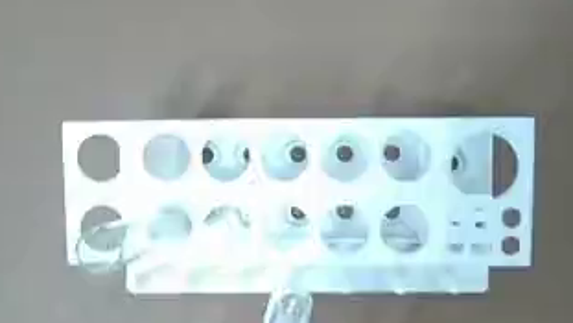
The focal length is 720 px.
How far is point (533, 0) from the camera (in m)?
0.41
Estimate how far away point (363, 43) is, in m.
0.42
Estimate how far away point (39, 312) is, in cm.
45.4
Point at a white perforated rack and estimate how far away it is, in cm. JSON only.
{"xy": [354, 205], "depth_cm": 33.7}
